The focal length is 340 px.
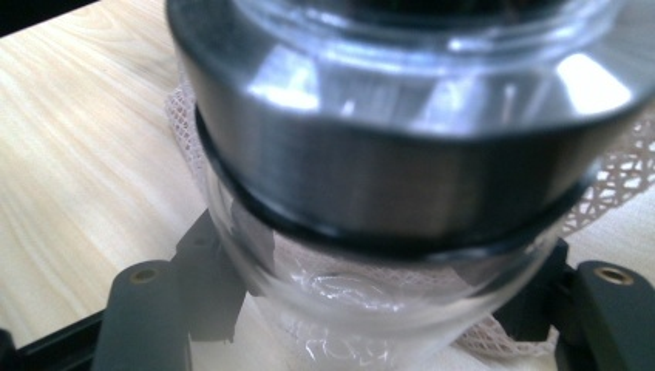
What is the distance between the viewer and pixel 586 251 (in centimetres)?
19.5

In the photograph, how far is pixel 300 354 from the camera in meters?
0.159

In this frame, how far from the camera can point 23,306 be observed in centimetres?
17.8

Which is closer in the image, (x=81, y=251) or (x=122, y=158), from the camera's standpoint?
(x=81, y=251)

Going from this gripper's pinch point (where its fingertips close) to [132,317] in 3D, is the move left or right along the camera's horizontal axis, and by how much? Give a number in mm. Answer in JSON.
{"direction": "left", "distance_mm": 40}

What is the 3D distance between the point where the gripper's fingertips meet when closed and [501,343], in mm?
103

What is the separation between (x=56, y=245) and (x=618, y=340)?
257 mm

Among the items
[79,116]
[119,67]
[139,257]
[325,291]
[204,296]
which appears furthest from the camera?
[119,67]

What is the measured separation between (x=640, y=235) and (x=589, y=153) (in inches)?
2.27

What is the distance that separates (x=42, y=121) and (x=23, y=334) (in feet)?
0.592

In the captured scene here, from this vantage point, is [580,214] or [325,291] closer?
[325,291]

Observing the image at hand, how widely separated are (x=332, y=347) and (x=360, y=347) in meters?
0.013

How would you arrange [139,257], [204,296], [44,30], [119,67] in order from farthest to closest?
1. [44,30]
2. [119,67]
3. [139,257]
4. [204,296]

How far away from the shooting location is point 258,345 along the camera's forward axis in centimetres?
16.5

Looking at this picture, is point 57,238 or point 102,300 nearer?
point 102,300

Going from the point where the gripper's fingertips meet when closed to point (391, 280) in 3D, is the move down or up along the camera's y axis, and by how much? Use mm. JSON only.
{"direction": "down", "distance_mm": 43}

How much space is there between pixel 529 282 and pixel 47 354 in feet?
0.307

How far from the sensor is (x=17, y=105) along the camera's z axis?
0.283 m

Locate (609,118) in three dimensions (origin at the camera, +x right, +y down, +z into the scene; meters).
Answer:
(0.171, -0.041, 0.202)

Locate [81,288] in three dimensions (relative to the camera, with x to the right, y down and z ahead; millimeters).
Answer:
(-136, 57, 184)

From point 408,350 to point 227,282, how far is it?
0.394 feet

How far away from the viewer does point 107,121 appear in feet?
0.885

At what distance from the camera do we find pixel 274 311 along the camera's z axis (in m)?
0.171

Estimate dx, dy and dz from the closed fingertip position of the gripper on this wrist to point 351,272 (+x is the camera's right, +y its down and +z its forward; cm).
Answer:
(0.4, 4.0, 6.6)

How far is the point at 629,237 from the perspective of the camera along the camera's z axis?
0.201m

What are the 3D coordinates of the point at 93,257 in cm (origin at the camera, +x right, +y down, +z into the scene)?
(-13.8, 4.3, 19.6)

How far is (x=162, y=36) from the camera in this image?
34.8 cm
